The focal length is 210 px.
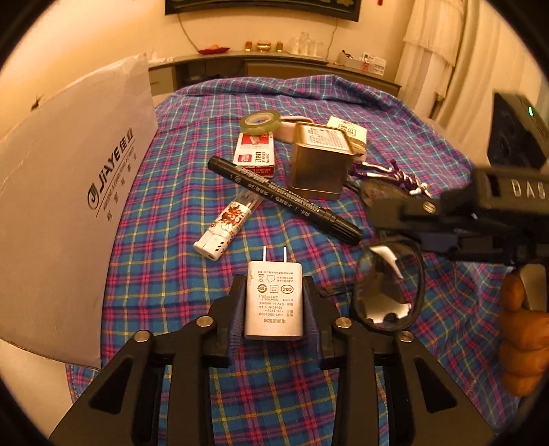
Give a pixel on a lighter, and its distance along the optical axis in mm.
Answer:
(226, 230), 144 mm

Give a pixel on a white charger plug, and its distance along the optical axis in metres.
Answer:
[273, 302], 0.103 metres

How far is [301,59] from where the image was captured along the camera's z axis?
105.4cm

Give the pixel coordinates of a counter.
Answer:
(274, 62)

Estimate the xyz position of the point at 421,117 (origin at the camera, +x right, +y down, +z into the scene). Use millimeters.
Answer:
(458, -340, 464)

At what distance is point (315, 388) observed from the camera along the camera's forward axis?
92 mm

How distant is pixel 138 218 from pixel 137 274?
0.055 meters

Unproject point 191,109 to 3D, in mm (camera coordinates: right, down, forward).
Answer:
(-133, -197, 297)

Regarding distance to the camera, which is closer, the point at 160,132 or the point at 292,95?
the point at 160,132

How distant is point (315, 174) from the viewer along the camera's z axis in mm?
164

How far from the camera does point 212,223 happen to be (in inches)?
5.77

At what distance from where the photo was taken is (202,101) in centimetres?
32.1

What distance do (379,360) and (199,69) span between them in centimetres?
186.0

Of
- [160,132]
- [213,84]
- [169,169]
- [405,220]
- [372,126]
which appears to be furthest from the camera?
[213,84]

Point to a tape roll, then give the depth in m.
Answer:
(260, 122), 0.218 m

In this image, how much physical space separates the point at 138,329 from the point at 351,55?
1996mm

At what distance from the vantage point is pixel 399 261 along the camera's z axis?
0.103m

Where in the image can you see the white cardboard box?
[61, 192]

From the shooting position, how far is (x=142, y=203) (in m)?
0.166

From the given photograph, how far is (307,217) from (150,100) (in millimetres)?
247

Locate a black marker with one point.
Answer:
(284, 199)

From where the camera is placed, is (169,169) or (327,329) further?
(169,169)

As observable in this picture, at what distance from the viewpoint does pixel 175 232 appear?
0.149 meters
